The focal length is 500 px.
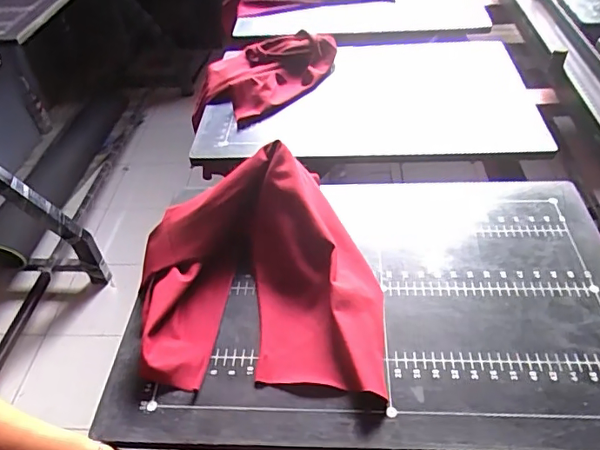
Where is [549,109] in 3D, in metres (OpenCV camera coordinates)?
(0.500, -0.231, 1.013)

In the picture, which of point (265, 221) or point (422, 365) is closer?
point (422, 365)

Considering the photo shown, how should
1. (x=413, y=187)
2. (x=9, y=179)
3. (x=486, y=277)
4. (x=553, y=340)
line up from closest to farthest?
1. (x=553, y=340)
2. (x=486, y=277)
3. (x=413, y=187)
4. (x=9, y=179)

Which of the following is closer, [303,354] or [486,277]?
[303,354]

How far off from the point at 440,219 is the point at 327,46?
0.51 m

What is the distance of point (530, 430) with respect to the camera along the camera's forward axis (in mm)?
484

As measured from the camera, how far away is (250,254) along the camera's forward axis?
2.144 ft

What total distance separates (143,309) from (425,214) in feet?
1.51

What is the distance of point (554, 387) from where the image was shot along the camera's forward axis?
51.6 cm

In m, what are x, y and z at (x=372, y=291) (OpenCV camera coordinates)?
(0.088, 0.080, 0.610)

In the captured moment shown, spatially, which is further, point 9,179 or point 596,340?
point 9,179

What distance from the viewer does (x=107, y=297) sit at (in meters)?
1.92

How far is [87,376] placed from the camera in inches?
70.13

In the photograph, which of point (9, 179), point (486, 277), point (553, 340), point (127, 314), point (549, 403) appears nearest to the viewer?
point (549, 403)

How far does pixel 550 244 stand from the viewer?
2.171 ft

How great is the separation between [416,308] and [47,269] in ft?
5.58

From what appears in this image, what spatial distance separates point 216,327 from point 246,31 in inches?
42.13

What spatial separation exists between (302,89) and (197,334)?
0.59 m

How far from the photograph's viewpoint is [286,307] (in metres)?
0.61

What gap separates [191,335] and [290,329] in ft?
0.38

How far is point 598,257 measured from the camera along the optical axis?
62.9cm

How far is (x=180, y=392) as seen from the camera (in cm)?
54.3

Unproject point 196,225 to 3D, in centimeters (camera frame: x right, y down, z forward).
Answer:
(-13.4, 0.1, 65.5)
